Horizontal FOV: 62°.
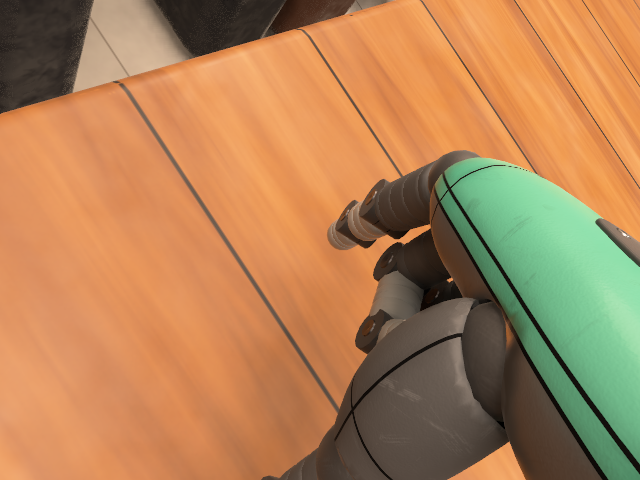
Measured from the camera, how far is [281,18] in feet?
4.286

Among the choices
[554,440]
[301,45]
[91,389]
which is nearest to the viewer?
[554,440]

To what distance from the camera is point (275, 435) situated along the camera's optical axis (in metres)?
0.239

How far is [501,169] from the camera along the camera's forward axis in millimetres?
123

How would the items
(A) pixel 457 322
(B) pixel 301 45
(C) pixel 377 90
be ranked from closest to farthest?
(A) pixel 457 322 → (B) pixel 301 45 → (C) pixel 377 90

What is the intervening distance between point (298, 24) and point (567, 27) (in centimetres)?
87.9

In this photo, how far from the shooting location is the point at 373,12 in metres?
0.382

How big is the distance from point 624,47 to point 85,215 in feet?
1.965

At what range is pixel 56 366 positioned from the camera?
204 mm

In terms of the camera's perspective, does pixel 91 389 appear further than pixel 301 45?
No

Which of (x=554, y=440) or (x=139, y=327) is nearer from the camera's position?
(x=554, y=440)

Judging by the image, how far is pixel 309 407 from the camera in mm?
252

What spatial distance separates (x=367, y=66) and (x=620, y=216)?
266 millimetres

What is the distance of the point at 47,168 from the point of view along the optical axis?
0.228 metres

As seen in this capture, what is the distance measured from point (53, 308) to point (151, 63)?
1.079m

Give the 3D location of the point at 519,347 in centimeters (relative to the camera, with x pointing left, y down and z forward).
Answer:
(-3.3, 1.8, 8.7)

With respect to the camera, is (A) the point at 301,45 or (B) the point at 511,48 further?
(B) the point at 511,48

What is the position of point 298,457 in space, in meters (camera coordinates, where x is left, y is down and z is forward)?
(0.010, 0.098, 0.241)

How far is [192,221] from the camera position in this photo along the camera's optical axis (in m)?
0.254

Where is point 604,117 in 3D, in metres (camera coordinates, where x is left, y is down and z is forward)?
(-0.270, -0.116, 0.505)

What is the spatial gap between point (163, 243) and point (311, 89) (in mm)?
140

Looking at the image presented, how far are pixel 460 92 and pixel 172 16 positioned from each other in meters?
0.957

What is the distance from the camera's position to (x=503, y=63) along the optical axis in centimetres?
44.6
